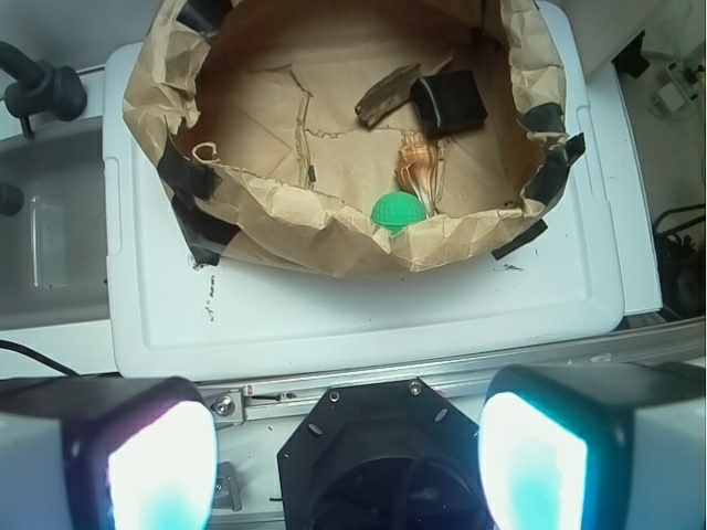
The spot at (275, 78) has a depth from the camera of 297 mm.
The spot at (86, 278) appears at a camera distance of 288 mm.
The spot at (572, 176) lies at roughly 288 mm from the camera.
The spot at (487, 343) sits 278 mm from the camera.
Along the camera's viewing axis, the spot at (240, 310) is 282 mm out.
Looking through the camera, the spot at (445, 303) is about 280 mm away.
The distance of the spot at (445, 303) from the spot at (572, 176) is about 150 mm.
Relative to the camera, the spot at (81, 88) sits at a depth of 295 mm.
